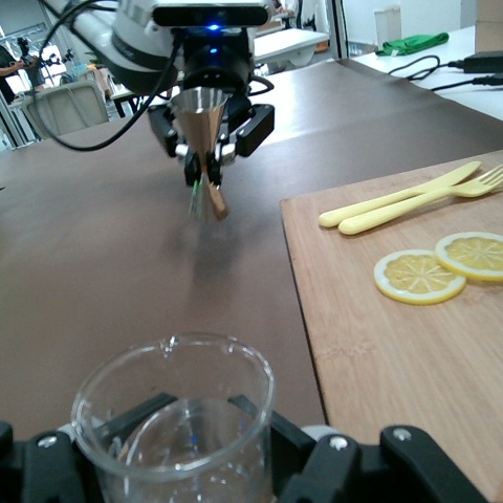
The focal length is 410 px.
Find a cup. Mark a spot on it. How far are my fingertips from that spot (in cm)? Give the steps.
Where the fingertips would meet: at (208, 400), depth ~ 16.4 cm
Cup: at (171, 418), depth ~ 13.7 cm
Ahead = object depth - fingertip depth = 13.7 - 16.4 = -2.7 cm
Right of the fingertips ~ -1.1 cm
Down from the fingertips ~ -0.3 cm
Total distance = sqrt(ahead**2 + right**2 + down**2) = sqrt((-2.7)**2 + (-1.1)**2 + (-0.3)**2) = 2.9 cm
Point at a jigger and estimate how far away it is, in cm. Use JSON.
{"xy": [196, 107], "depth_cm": 32.1}
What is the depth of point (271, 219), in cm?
44.9
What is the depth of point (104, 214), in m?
0.607
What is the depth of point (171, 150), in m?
0.367
